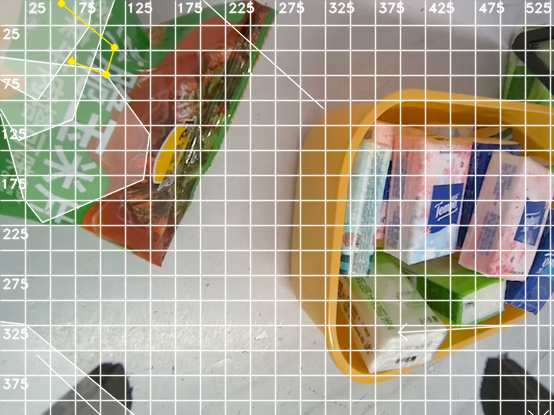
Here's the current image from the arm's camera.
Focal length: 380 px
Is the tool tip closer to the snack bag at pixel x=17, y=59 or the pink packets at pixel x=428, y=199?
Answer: closer: the snack bag
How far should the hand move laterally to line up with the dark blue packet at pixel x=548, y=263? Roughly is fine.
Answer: Maybe 0.19 metres right.
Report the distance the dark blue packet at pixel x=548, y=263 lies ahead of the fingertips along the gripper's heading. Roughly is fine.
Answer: About 0.15 metres, forward only.
